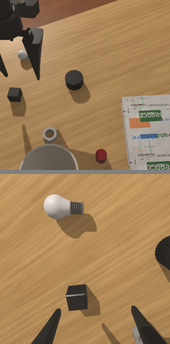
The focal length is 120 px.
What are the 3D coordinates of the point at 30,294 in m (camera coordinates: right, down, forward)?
(-0.069, 0.046, 0.167)

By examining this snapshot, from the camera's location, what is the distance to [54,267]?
0.153 metres

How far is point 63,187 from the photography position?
123 millimetres

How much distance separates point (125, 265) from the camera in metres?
0.148

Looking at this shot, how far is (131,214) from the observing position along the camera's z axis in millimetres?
128

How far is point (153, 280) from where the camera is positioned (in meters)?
0.153

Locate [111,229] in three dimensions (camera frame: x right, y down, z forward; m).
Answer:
(0.030, -0.032, 0.134)

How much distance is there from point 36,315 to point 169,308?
7.38 inches

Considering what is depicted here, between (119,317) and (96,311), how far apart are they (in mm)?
36

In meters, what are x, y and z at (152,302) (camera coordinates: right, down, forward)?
(0.094, 0.061, 0.164)

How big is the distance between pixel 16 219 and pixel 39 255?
43 millimetres

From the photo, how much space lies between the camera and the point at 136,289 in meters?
0.159

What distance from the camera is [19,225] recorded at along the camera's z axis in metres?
0.138

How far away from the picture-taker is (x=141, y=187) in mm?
120

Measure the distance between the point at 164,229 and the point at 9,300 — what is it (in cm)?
21.1

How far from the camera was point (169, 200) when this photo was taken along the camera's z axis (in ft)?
0.400
